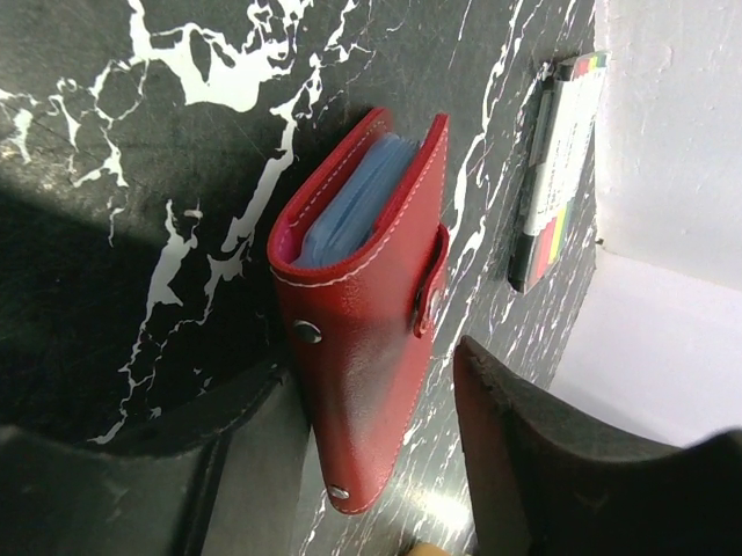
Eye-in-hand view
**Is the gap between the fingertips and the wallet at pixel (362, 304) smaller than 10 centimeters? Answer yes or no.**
Yes.

